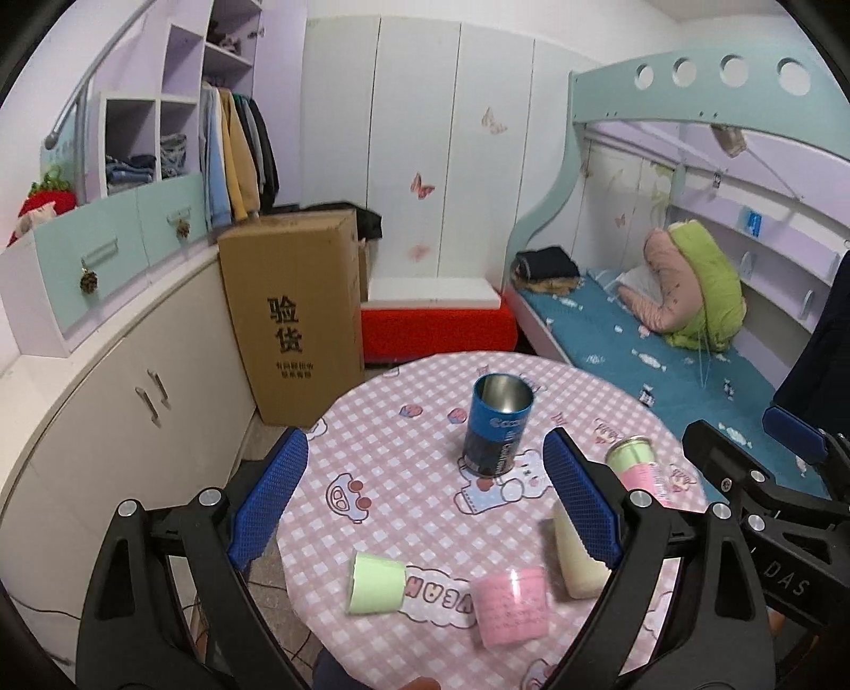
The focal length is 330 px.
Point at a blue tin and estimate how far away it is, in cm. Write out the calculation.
Pixel: (503, 398)
Edge pixels: (468, 420), (523, 430)
Apparent span = sqrt((523 - 468)^2 + (430 - 420)^2) = 56 px
Real span: about 5.9 cm
Depth = focal length * real span / apparent span = 330 * 5.9 / 56 = 34.8 cm
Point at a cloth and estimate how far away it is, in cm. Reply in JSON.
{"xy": [550, 262], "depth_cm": 155.0}
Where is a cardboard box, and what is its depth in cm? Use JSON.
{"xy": [290, 269], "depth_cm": 95.1}
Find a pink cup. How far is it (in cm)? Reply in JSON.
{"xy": [511, 612], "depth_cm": 18.4}
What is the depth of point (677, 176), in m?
1.46
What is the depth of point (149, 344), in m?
0.59
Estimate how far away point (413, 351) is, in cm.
156.8
